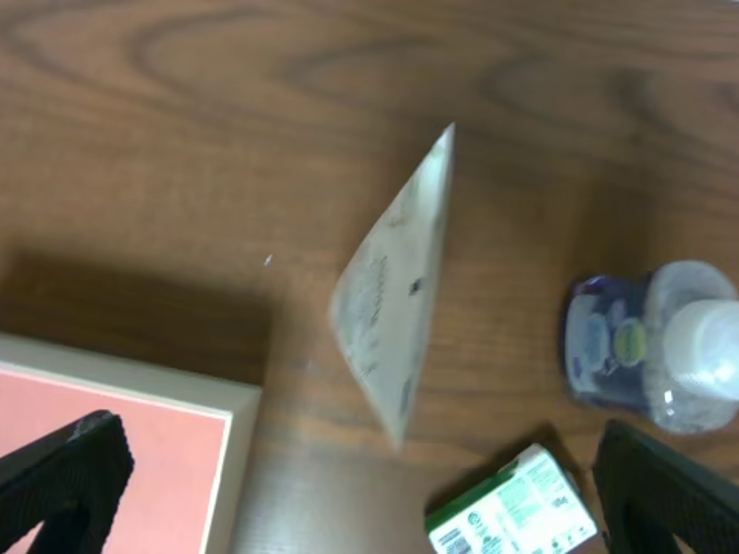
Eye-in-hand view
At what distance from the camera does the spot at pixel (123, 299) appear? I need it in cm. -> around 31.1 cm
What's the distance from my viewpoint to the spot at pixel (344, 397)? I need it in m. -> around 0.315 m
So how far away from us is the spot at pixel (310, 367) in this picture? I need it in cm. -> around 31.6 cm
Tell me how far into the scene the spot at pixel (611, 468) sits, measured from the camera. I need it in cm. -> around 9.0 cm
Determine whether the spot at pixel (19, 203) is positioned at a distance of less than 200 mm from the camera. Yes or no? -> no
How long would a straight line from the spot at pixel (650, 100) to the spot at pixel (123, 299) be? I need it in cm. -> around 37.7 cm
